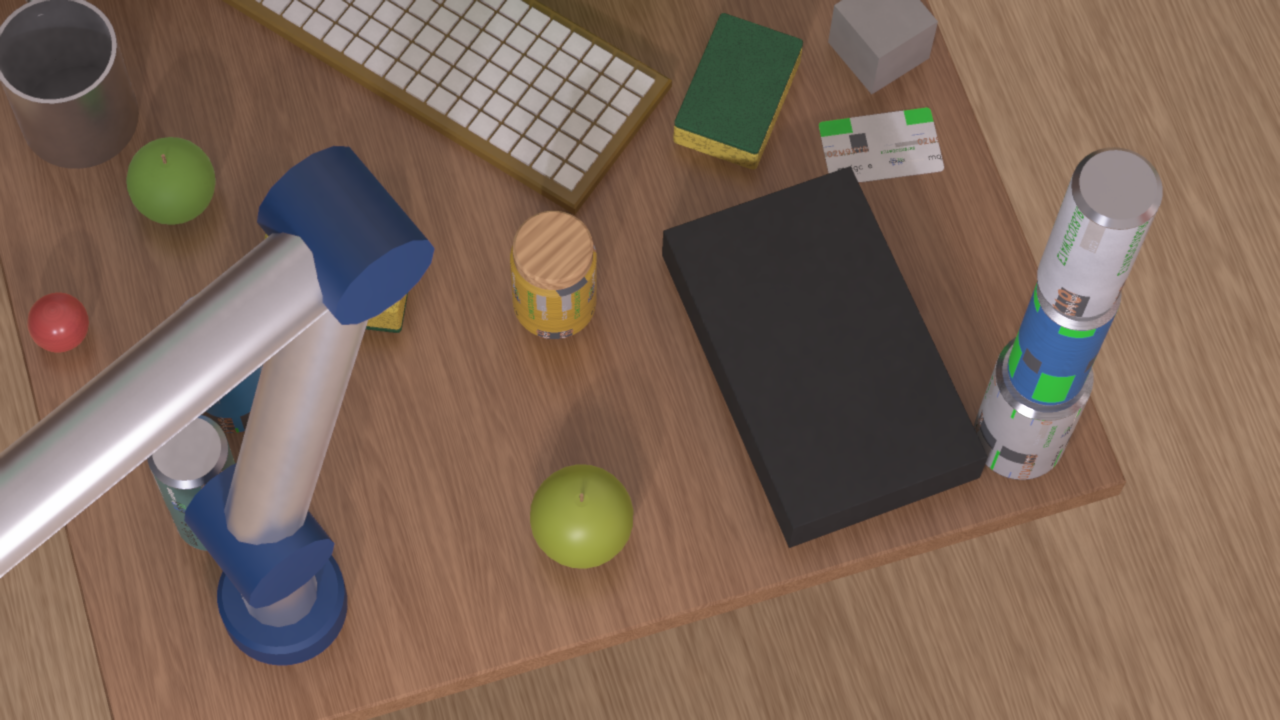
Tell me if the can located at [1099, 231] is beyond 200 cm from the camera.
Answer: Nope.
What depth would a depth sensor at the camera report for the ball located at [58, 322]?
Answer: ~185 cm.
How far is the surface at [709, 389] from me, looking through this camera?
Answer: ~189 cm.
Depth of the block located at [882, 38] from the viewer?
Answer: ~194 cm.
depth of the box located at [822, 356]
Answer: ~185 cm.
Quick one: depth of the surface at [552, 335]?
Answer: ~189 cm.
